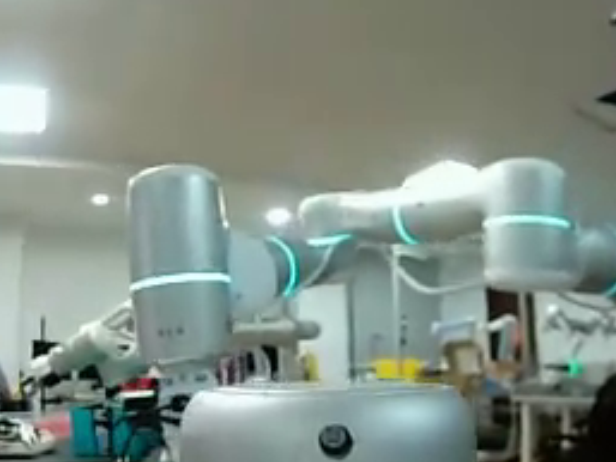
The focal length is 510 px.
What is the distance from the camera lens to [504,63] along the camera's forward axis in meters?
2.65

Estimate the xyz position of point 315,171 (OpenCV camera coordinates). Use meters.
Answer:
(0.058, -0.506, 4.259)

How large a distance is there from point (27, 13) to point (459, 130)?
285.7cm

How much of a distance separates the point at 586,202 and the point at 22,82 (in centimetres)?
496.8

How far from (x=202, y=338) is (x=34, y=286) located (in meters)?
4.77

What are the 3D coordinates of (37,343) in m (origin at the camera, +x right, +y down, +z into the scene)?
(-2.446, 0.929, 4.016)

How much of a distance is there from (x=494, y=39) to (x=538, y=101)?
80.4 cm

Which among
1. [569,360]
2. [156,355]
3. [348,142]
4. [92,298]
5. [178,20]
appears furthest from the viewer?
[92,298]

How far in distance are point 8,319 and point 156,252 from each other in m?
4.72

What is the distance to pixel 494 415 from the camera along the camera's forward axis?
14.362ft

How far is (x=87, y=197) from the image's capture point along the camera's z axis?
4328 millimetres

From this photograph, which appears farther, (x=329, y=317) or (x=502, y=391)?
(x=329, y=317)

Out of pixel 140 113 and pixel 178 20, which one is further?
pixel 140 113

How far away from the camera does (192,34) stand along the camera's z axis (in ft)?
8.00

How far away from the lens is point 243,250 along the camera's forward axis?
0.57 meters

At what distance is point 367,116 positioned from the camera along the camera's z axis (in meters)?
3.35

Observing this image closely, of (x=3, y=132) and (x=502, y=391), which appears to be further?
(x=502, y=391)

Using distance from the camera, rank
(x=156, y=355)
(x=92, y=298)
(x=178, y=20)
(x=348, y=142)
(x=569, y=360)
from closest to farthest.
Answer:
(x=156, y=355), (x=178, y=20), (x=569, y=360), (x=348, y=142), (x=92, y=298)

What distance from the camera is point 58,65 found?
8.393ft

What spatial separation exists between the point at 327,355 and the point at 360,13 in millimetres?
3352

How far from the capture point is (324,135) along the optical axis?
3.62 metres

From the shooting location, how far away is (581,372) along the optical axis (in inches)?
122.69

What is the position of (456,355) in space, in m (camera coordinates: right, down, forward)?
(1.332, 1.103, 4.313)
